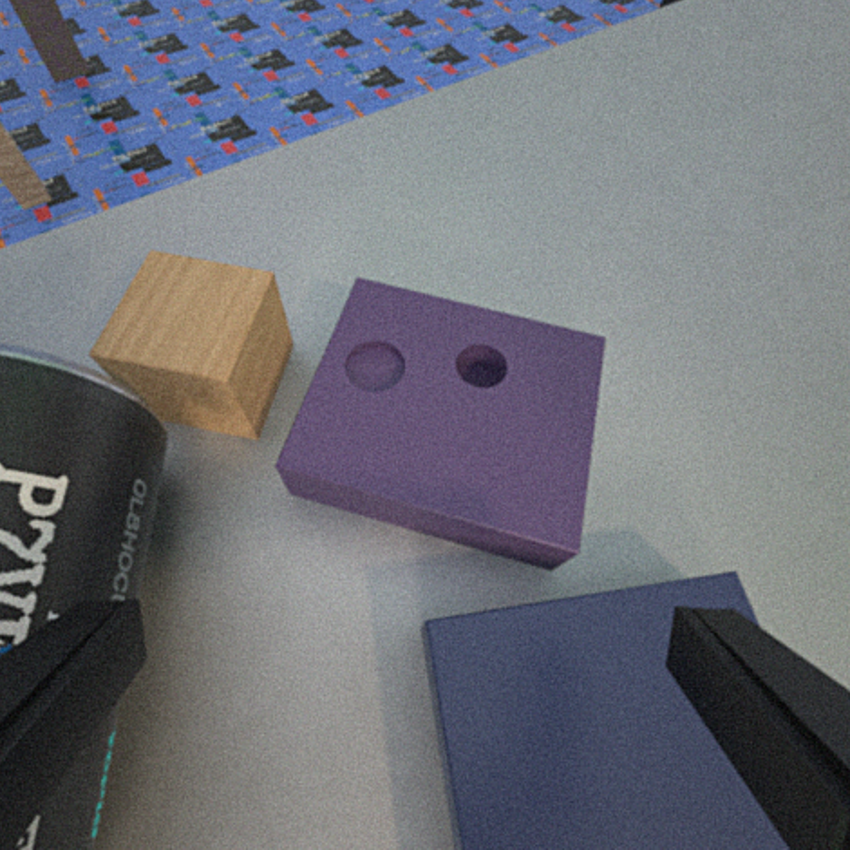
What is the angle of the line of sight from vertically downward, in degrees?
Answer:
26 deg.
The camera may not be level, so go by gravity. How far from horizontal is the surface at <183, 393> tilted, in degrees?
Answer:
90 deg.
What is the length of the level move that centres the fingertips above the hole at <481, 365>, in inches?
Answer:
3 in.
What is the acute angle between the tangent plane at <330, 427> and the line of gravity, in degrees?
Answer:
90 deg.
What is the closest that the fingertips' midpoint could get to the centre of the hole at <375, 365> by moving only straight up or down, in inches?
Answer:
3 in.
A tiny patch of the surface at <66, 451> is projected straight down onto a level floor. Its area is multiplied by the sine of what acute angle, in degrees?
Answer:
38 deg.
